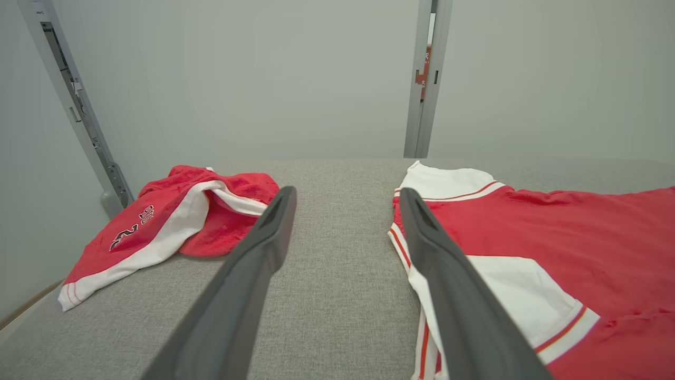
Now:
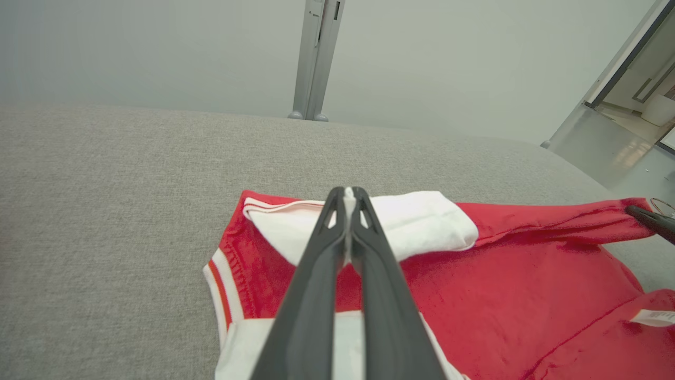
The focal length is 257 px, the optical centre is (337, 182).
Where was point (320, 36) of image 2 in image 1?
[424, 97]
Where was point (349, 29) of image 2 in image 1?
[448, 87]
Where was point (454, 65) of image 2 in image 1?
[553, 99]
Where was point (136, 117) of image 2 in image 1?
[320, 163]
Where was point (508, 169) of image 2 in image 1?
[621, 181]
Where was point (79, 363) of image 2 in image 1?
[344, 264]
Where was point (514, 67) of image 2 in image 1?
[623, 90]
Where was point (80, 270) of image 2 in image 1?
[329, 229]
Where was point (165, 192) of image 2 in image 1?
[356, 197]
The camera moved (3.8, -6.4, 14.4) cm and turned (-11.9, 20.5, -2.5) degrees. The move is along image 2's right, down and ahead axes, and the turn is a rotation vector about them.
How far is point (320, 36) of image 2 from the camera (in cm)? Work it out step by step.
Match in image 1: (424, 97)
Lens distortion: small
With the camera's turn undone = (424, 97) rotated by (11.9, -20.5, 2.5) degrees = (337, 41)
Disparity in x = 337 - 320 = 17 px
Pixels from centre = 337 - 337 = 0 px
Depth = (focal length * move right - pixels from centre * move ahead) / disparity = (257 * 3.8 - 0 * 14.4) / 17 = (976.6 - 0) / 17 = 976.6 / 17 = 57.4 cm
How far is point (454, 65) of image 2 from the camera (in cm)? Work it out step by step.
Match in image 1: (553, 99)
Lens distortion: too large to triangulate
Estimated depth ≈ 69.4 cm
